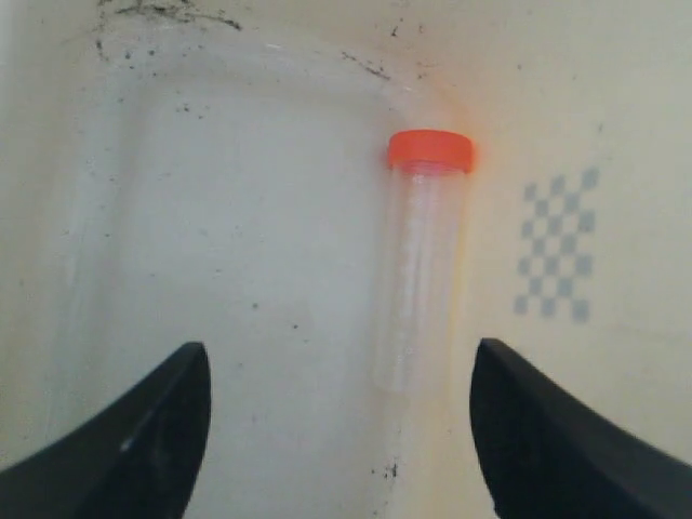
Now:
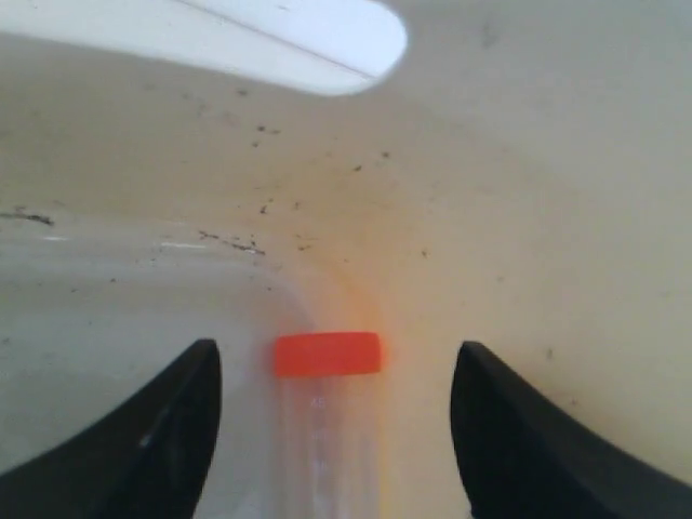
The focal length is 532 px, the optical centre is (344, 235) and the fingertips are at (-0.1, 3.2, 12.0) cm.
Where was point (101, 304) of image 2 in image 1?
[271, 97]
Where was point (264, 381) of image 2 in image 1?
[379, 172]
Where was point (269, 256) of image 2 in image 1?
[393, 82]
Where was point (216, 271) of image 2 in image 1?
[352, 89]
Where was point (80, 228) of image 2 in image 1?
[258, 35]
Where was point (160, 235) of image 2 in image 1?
[313, 50]
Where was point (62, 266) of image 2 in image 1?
[246, 66]
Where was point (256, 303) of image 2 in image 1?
[382, 117]
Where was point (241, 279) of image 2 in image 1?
[370, 97]
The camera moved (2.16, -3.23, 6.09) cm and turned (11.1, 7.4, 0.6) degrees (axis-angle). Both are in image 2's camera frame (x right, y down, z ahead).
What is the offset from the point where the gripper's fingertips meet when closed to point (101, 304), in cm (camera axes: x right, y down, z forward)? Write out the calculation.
In image 1: (271, 97)
Lens distortion: small
Corrected for the turn = (271, 97) rotated by (-11.1, -7.4, -0.6) degrees = (202, 202)
Disparity in y = 202 - 304 = -102 px
Pixels from centre = 202 - 235 = -33 px
Depth = (focal length × move down - pixels from centre × move ahead) / disparity = (532 × (-3.23) - (-33) × 6.09) / (-102) = (-1718.36 - (-200.97)) / (-102) = -1517.39 / (-102) = 14.9 cm
Right of the camera = (x - centre x) × depth / focal length = (101 - 344) × 14.9 / 532 = -6.8 cm
Down from the camera = (y - centre y) × depth / focal length = (304 - 235) × 14.9 / 532 = 1.9 cm
From the fingertips = (right, down, depth) - fingertips = (-6.8, 1.9, 14.9) - (-0.1, 3.2, 12.0) = (-6.7, -1.3, 2.9) cm
Would closing now pinch that exact spot? no
